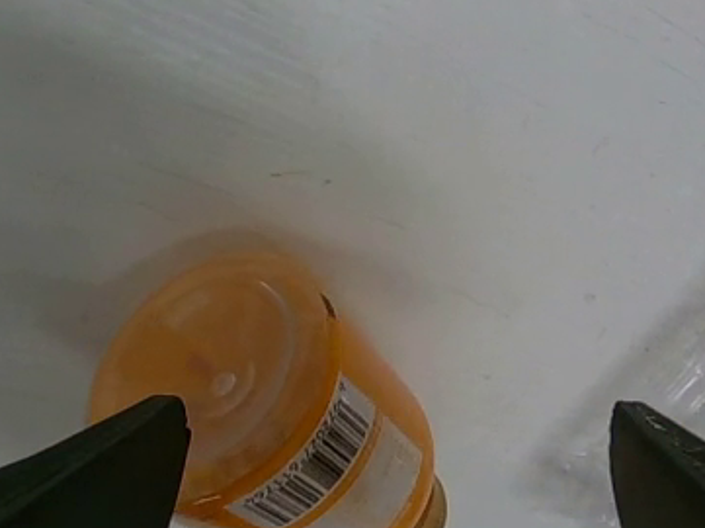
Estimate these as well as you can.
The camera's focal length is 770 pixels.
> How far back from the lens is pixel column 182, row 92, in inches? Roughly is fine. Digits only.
7
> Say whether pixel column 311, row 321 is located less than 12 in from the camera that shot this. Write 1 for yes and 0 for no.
1
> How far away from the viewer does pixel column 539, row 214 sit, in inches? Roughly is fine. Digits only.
9
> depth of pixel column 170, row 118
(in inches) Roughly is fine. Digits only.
7
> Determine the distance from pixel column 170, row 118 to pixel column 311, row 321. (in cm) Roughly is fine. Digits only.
6
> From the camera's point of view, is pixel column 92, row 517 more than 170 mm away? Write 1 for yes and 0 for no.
0
